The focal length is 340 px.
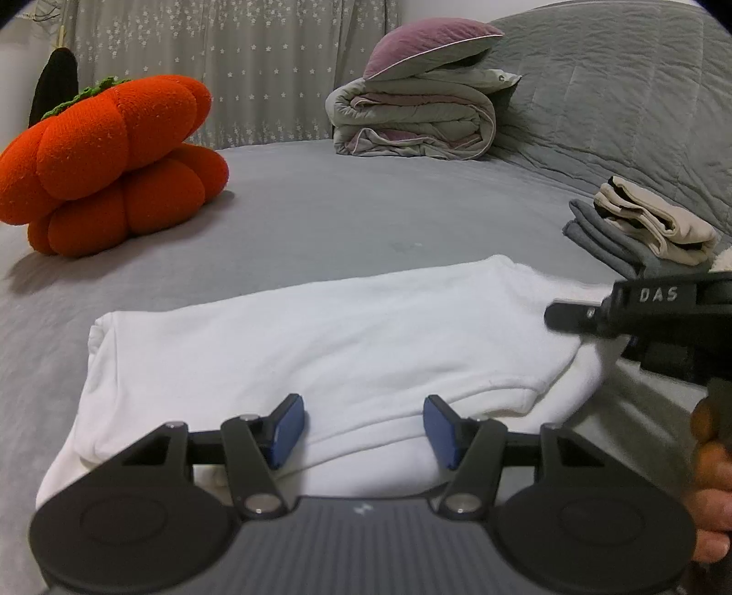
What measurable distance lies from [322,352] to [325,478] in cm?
7.4

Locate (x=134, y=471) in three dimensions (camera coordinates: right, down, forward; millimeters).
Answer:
(-53, 34, 61)

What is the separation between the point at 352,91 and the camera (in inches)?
32.01

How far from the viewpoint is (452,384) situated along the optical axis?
0.165 m

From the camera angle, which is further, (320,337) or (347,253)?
(347,253)

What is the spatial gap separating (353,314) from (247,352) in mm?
69

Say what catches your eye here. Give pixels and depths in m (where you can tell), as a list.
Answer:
- purple pillow (428, 47): 0.683 m
- quilted headboard (617, 92)
- folded white garment (320, 347): 0.189 m
- grey bed (347, 219): 0.425 m
- orange pumpkin cushion (109, 160): 0.286 m

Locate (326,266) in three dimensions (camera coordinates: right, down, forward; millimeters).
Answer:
(-33, -53, 315)

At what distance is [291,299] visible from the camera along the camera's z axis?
0.739 ft

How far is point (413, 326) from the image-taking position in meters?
0.207

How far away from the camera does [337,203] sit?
0.490 metres

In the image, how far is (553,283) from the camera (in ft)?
0.743

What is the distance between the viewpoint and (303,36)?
1668mm

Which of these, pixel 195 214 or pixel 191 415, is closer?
pixel 191 415

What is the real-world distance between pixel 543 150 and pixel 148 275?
3.307ft

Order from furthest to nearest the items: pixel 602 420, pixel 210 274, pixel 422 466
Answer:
pixel 210 274 → pixel 602 420 → pixel 422 466

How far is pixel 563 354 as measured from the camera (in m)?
0.174
